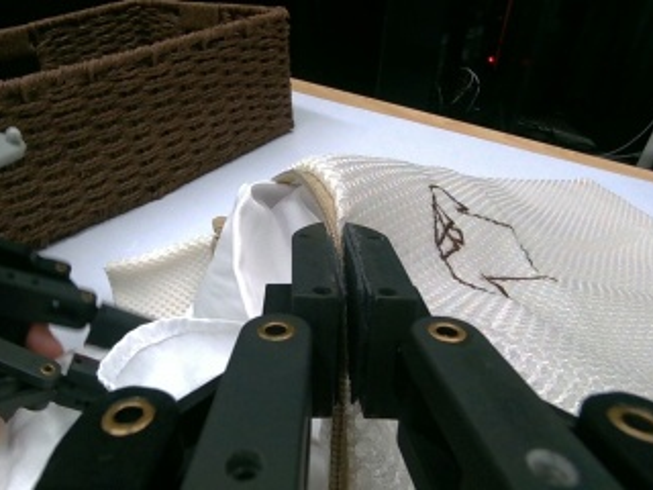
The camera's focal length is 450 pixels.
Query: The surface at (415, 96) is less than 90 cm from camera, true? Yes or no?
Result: no
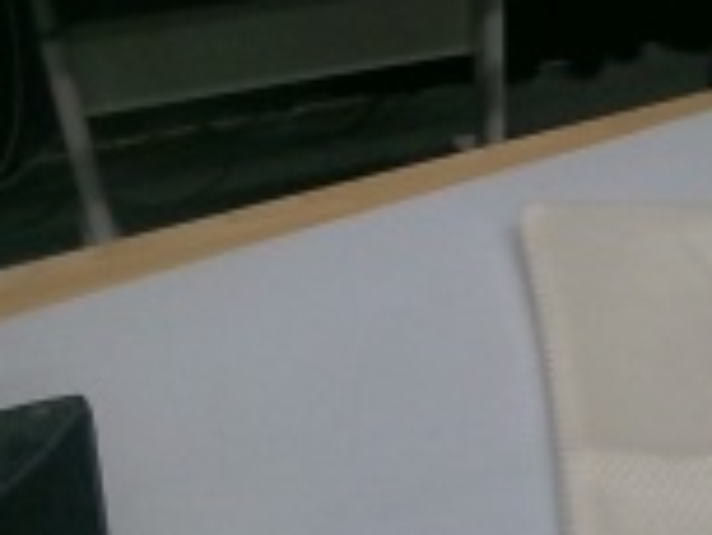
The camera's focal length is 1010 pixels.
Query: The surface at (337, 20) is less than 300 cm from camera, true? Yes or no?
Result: yes
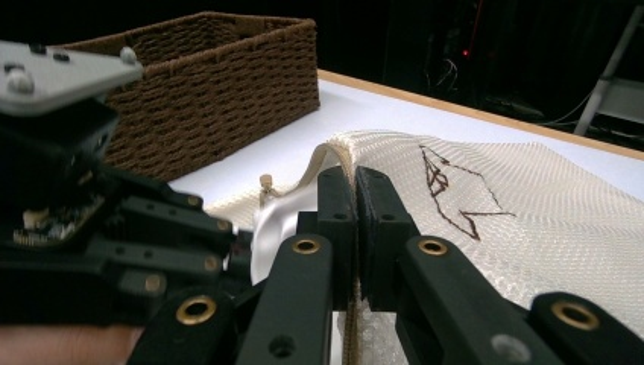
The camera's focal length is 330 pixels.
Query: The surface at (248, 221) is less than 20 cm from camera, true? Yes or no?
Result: no
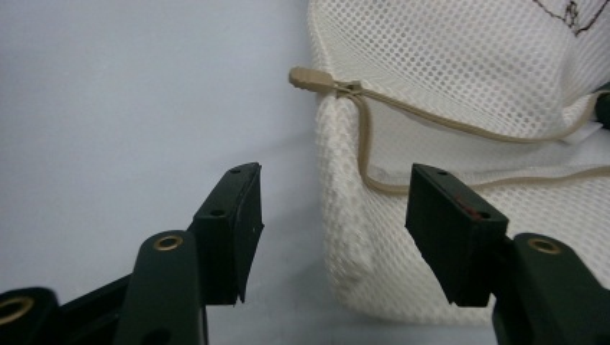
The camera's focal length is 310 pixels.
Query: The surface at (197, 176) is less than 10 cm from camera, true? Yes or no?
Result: no
